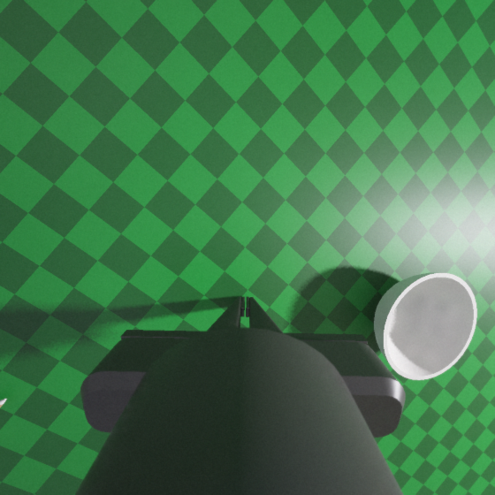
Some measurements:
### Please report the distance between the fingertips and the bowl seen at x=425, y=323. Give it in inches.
About 6.5in from the bowl seen at x=425, y=323.

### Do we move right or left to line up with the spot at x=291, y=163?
Pretty sure it's right.

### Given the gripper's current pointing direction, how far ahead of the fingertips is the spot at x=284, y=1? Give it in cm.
Looks like 2.6cm.

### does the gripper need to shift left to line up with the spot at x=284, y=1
No.

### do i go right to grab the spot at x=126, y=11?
No.

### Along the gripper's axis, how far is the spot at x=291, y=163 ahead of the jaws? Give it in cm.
Something like 1.8cm.

